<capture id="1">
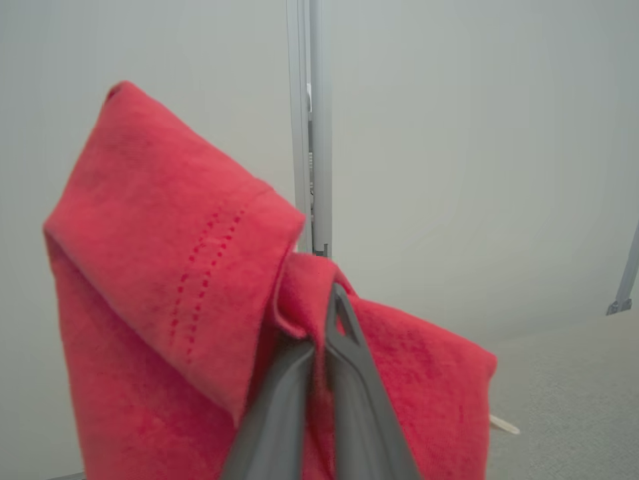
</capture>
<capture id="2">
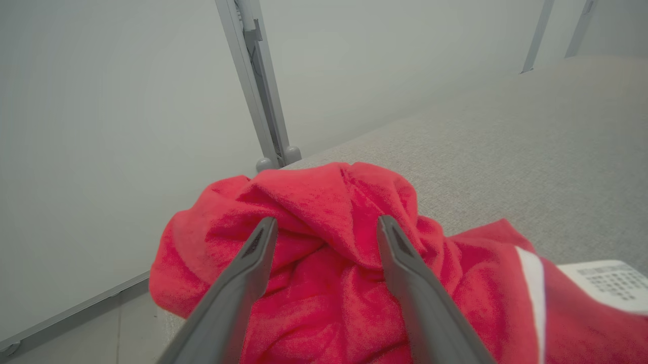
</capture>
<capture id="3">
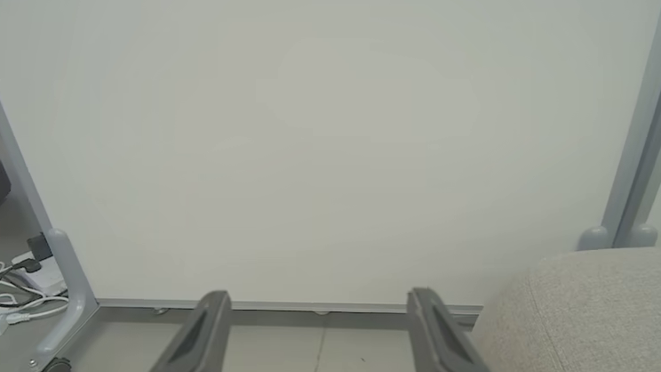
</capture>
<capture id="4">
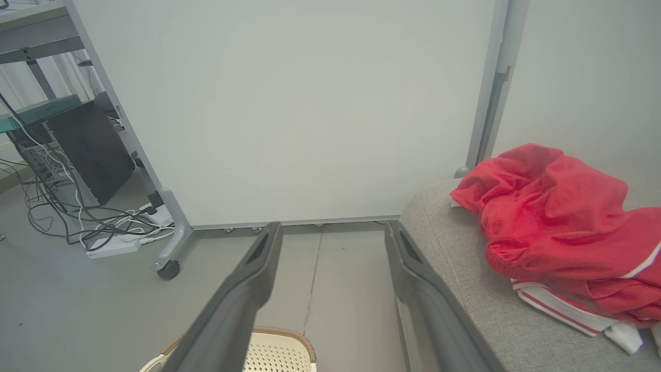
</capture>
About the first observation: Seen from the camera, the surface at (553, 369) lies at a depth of 42 cm.
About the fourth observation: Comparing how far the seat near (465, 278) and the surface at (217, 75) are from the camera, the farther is the surface at (217, 75).
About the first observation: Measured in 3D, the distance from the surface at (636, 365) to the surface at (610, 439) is 17 cm.
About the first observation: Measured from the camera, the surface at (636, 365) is 41 cm away.
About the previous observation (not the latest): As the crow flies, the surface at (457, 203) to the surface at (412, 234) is 9 cm.
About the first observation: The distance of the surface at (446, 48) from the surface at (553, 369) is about 58 cm.
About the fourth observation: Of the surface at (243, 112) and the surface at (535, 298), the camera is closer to the surface at (535, 298).
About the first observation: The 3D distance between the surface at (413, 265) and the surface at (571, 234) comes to 47 cm.
